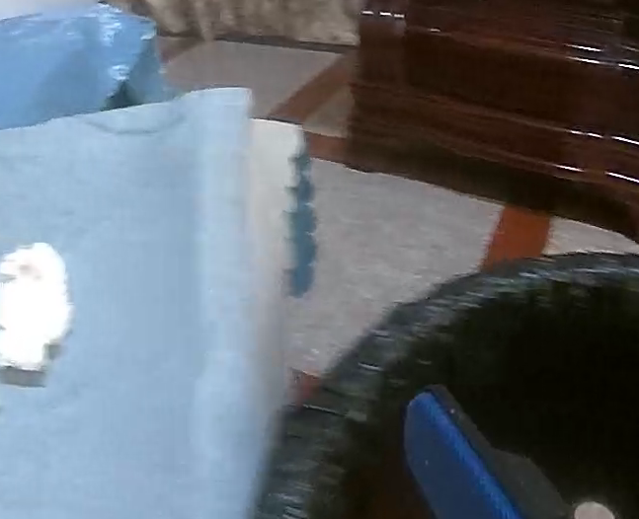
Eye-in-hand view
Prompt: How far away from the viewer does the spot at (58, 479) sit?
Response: Approx. 252 mm

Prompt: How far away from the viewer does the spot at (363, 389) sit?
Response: Approx. 267 mm

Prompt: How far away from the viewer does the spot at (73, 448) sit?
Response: Approx. 266 mm

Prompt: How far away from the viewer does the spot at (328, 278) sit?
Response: Approx. 1154 mm

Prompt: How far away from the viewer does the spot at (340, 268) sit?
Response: Approx. 1170 mm

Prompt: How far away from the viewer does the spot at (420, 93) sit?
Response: Approx. 1278 mm

